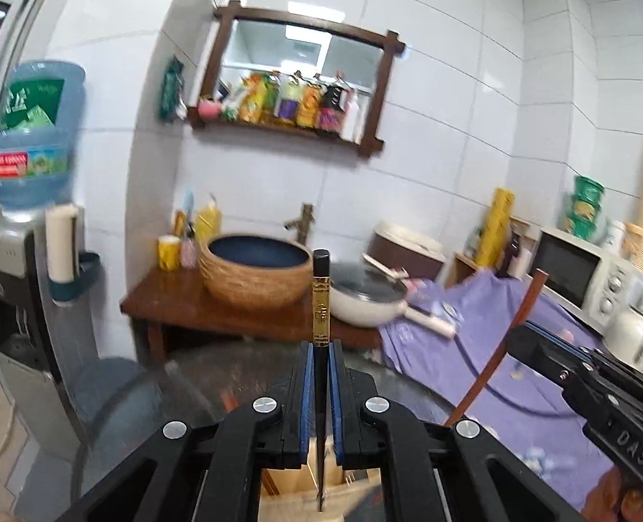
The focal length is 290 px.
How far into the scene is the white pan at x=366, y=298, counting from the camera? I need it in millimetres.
Depth: 816 mm.

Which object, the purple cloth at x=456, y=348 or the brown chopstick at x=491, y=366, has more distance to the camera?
My answer is the purple cloth.

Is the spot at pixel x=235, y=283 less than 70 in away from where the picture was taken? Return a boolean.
True

